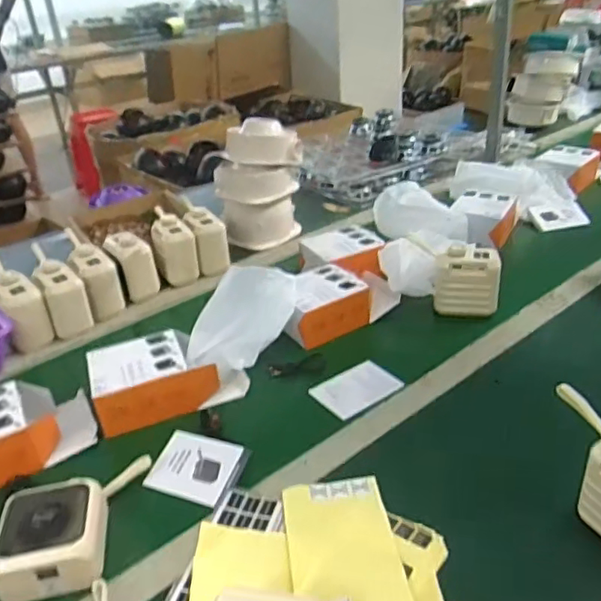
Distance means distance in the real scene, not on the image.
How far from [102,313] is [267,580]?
52.4 centimetres

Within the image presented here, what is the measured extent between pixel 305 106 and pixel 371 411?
2.178 metres

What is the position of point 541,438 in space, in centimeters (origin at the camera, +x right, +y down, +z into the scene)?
(26.0, 14.8, 64.3)

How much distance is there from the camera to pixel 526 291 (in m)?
1.088

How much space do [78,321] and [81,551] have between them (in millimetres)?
431

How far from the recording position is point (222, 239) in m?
1.003

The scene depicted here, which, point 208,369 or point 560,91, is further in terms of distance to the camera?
point 560,91

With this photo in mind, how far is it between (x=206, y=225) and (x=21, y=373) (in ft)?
1.199

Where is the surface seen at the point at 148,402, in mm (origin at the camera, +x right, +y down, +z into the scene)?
(-179, 121, 705)

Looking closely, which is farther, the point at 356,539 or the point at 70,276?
the point at 70,276

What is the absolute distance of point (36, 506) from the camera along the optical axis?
1.799ft

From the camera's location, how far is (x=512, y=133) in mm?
1543

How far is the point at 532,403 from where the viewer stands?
68.6cm

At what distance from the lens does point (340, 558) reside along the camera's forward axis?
1.692 ft

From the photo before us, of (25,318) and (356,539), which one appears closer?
(356,539)

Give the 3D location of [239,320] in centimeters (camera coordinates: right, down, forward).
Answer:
(-7.8, 2.5, 76.0)

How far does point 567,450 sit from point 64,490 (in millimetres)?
505

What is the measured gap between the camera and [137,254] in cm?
91.7

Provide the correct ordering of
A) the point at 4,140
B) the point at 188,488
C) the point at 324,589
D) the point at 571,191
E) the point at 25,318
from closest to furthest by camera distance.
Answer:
1. the point at 324,589
2. the point at 188,488
3. the point at 25,318
4. the point at 571,191
5. the point at 4,140

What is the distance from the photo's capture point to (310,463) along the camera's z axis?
0.641 m

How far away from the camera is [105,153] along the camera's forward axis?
2166 millimetres

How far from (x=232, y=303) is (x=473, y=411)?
0.326 metres

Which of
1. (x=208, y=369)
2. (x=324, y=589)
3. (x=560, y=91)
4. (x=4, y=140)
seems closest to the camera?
(x=324, y=589)
